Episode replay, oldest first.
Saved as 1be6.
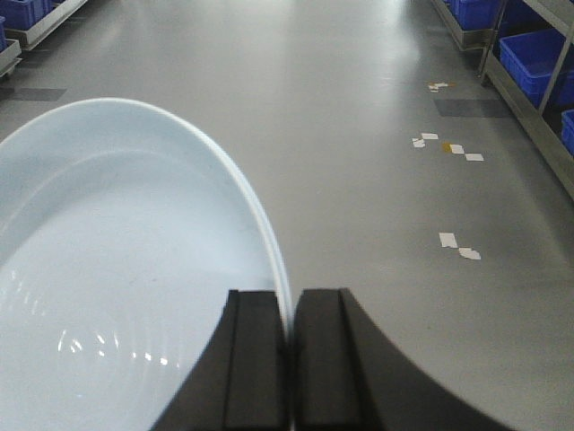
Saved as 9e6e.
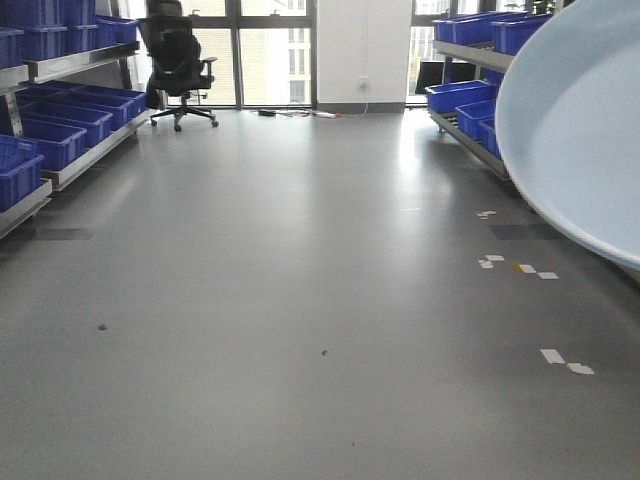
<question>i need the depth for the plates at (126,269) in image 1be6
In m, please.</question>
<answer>0.20 metres</answer>
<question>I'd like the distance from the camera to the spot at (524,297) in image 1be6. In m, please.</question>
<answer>1.36 metres</answer>
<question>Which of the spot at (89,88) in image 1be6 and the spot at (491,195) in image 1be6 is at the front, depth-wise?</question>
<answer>the spot at (491,195) in image 1be6</answer>
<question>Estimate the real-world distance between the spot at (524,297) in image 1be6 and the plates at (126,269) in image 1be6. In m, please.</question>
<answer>1.43 metres</answer>
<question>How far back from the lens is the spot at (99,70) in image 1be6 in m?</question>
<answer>2.73 metres</answer>
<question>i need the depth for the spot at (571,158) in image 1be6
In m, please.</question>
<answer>1.60 metres</answer>
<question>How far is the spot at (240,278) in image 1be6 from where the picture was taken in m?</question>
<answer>0.17 metres</answer>
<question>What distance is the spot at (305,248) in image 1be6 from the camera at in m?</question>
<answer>1.53 metres</answer>
